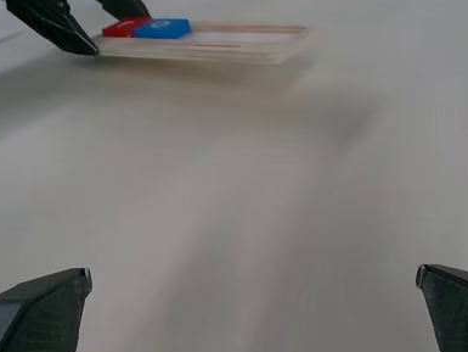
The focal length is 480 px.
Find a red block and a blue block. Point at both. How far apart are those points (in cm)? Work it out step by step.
Red block: at (123, 29), depth ≈ 39.7 cm
Blue block: at (161, 27), depth ≈ 38.0 cm
Difference in the image plane ≈ 3.4 cm
Depth difference = 39.7 − 38.0 = 1.7 cm
Straight-line distance = √(difference in the image plane² + depth difference²) = √(3.4² + 1.7²) = 3.8 cm
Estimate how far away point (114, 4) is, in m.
0.430
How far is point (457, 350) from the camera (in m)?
0.088
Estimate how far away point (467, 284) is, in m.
0.085
